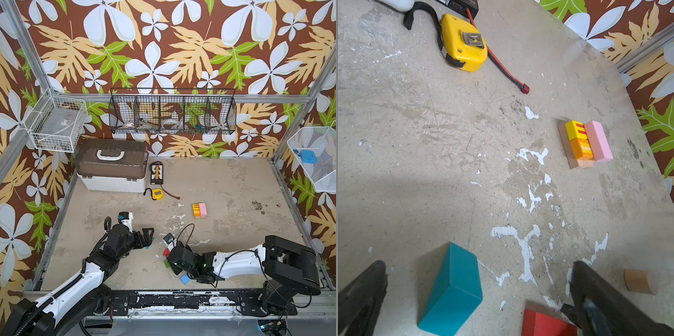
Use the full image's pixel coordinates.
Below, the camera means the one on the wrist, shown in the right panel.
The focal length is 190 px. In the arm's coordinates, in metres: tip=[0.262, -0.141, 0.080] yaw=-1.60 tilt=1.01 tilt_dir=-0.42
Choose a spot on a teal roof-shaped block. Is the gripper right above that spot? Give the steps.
Teal roof-shaped block: pixel (453, 291)
Where the gripper would land: (429, 269)
Offset right in the image ≈ 0.009 m
Offset up in the image ≈ -0.012 m
Image right, in the arm's axes = (cos(yaw), sin(yaw)) = (cos(-1.60), sin(-1.60)) = (-0.029, -1.000)
Image up, in the arm's axes = (-sin(yaw), cos(yaw)) = (1.000, -0.029)
Move = offset right × image right + offset up × image up = 0.009 × (-0.029, -1.000) + (-0.012) × (1.000, -0.029) = (-0.012, -0.009) m
Target = tip + move = (0.262, -0.141) + (-0.012, -0.009) = (0.250, -0.150) m
Length of the move = √((-0.012)² + (-0.009)²) = 0.015 m
Lined up (within 0.02 m)? 0.015 < 0.02, so yes
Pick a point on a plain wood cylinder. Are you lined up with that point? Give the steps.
Plain wood cylinder: pixel (640, 282)
Where the gripper would land: (429, 269)
Offset right in the image ≈ 0.310 m
Offset up in the image ≈ -0.023 m
Image right, in the arm's axes = (cos(yaw), sin(yaw)) = (cos(-1.60), sin(-1.60)) = (-0.029, -1.000)
Image up, in the arm's axes = (-sin(yaw), cos(yaw)) = (1.000, -0.029)
Move = offset right × image right + offset up × image up = 0.310 × (-0.029, -1.000) + (-0.023) × (1.000, -0.029) = (-0.032, -0.309) m
Target = tip + move = (0.262, -0.141) + (-0.032, -0.309) = (0.230, -0.450) m
Length of the move = √((-0.032)² + (-0.309)²) = 0.311 m
Lined up (within 0.02 m)? 0.311 ≥ 0.02, so no
